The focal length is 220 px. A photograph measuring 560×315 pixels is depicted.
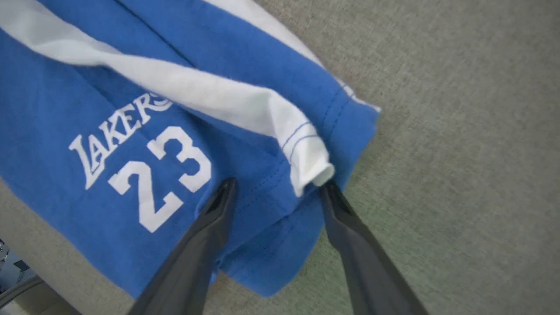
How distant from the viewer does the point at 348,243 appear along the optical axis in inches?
2.78

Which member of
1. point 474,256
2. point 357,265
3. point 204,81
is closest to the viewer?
point 357,265

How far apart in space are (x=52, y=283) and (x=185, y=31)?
185mm

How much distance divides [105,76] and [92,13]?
0.033m

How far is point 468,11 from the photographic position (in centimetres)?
10.6

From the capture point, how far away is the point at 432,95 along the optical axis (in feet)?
0.349

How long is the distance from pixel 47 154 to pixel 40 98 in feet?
0.093

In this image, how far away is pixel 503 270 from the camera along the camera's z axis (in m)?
0.107

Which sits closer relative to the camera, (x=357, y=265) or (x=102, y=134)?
(x=357, y=265)

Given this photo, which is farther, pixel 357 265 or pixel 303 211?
pixel 303 211

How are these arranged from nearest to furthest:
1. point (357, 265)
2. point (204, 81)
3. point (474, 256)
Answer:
point (357, 265), point (204, 81), point (474, 256)

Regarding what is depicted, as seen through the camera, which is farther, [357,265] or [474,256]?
[474,256]

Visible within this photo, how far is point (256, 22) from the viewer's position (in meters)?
0.095

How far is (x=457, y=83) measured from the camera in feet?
0.347

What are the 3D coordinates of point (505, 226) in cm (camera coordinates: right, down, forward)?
(11.6, 3.6, 10.5)

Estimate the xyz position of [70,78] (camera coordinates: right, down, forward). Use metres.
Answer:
(-0.100, -0.037, 0.102)

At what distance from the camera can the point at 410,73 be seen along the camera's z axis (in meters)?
0.107

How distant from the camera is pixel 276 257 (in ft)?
0.346

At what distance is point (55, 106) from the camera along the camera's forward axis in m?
0.102

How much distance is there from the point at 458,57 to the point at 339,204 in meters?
0.098

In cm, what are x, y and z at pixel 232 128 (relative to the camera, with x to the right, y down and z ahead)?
(-2.0, -1.2, 9.6)

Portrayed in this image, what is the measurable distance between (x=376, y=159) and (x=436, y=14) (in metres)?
0.081

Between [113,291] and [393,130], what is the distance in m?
0.190
